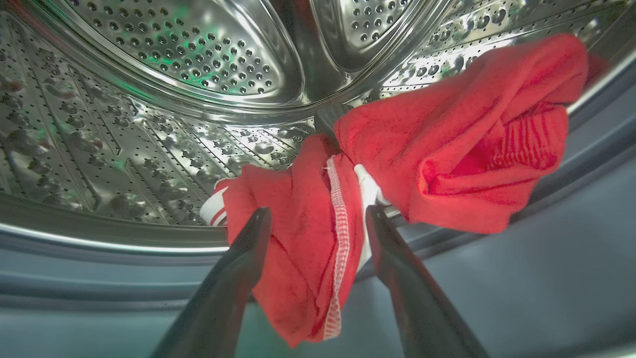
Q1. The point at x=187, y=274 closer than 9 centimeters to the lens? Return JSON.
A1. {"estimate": false}

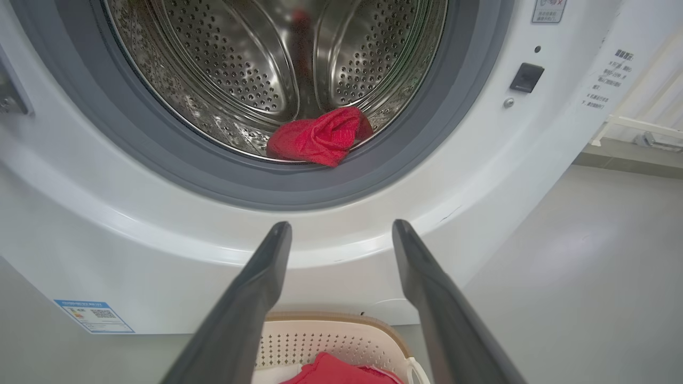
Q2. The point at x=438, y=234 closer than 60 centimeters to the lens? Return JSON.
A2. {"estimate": true}

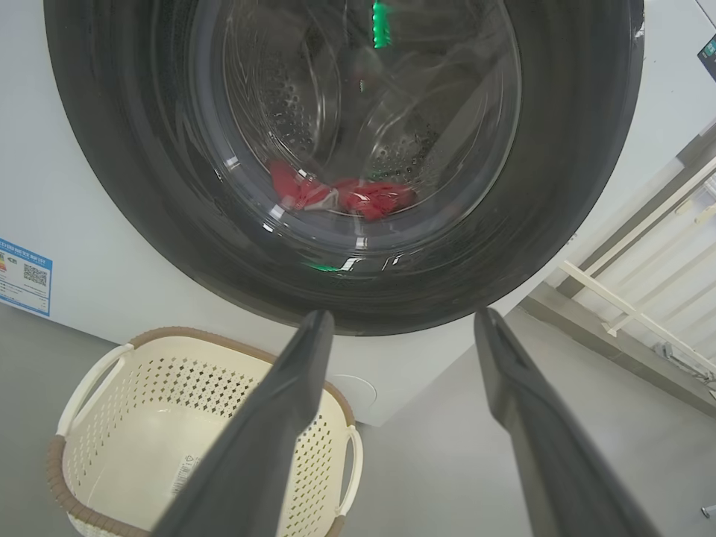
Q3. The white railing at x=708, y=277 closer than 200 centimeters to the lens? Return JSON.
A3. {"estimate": true}

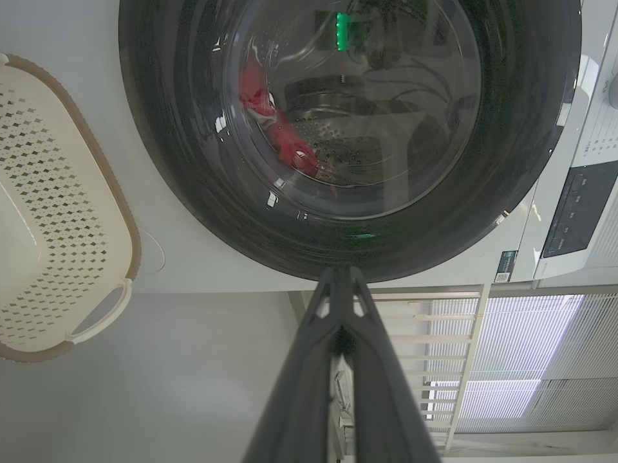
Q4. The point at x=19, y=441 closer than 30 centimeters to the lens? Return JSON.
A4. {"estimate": false}

